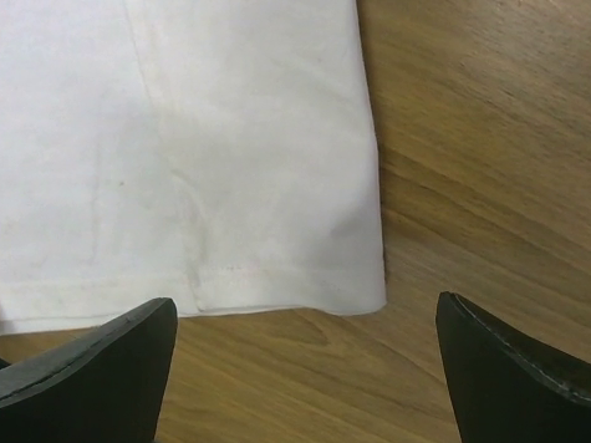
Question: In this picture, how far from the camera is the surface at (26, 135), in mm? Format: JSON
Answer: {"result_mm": 217}

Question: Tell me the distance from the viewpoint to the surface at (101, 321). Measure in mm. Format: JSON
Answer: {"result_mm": 247}

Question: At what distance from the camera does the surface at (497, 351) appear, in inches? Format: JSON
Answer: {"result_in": 3.7}

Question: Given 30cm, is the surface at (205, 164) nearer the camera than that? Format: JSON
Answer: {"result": true}

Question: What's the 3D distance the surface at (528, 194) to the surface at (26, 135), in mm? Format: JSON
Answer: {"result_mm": 205}

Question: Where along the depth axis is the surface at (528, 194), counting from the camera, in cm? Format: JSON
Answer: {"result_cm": 17.3}

